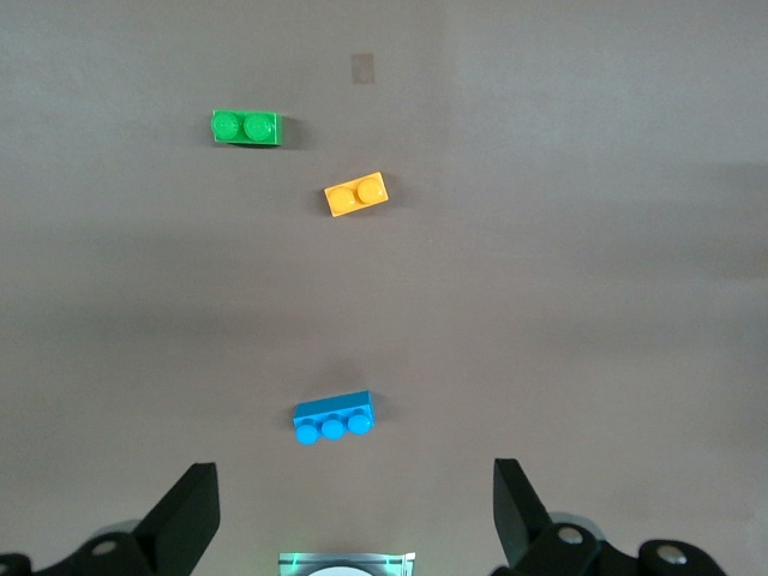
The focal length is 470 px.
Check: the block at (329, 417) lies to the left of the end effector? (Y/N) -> Y
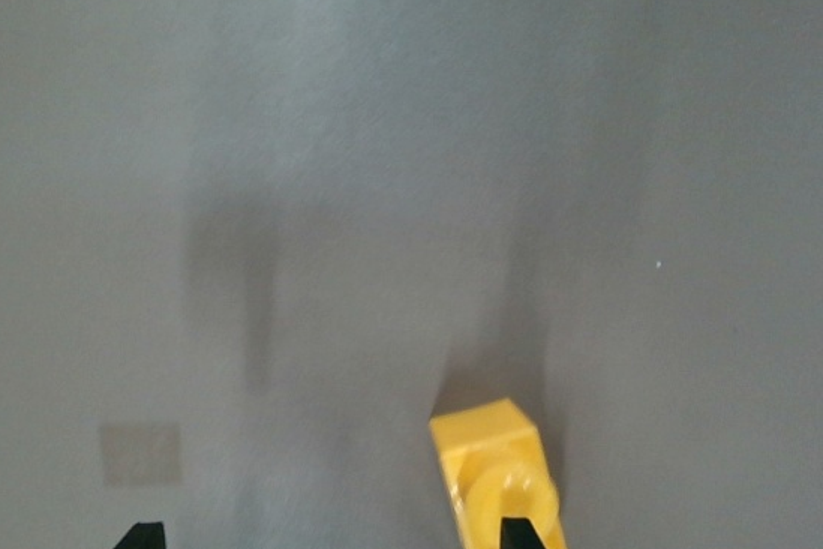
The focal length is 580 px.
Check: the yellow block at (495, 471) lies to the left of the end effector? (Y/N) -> N
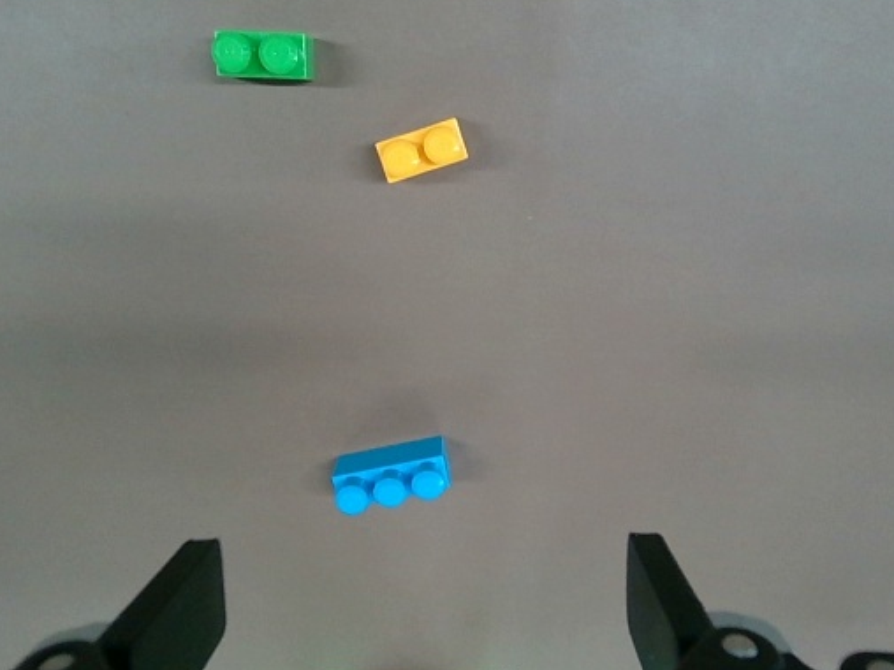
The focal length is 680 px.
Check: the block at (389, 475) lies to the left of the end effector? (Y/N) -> Y
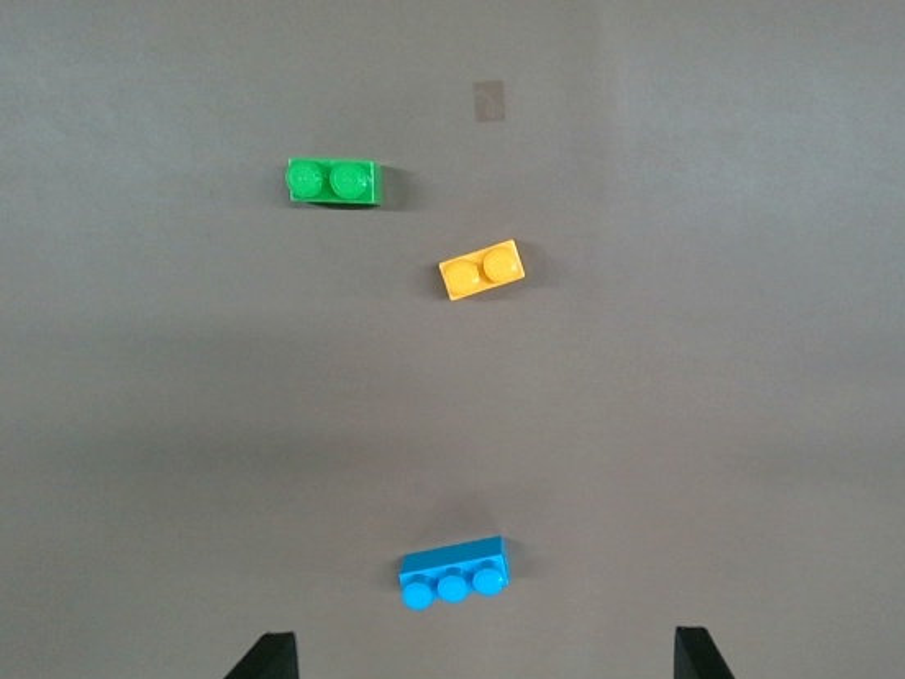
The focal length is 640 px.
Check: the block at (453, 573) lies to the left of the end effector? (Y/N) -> Y
